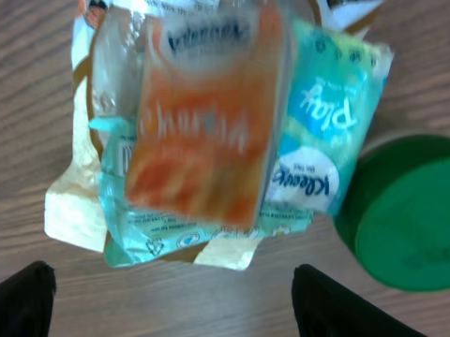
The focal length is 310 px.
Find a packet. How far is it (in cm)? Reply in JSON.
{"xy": [342, 65], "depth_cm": 11.8}
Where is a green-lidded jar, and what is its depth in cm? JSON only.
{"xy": [409, 220], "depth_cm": 12.0}
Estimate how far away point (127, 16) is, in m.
0.14
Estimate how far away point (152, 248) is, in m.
0.15
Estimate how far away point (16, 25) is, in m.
0.18
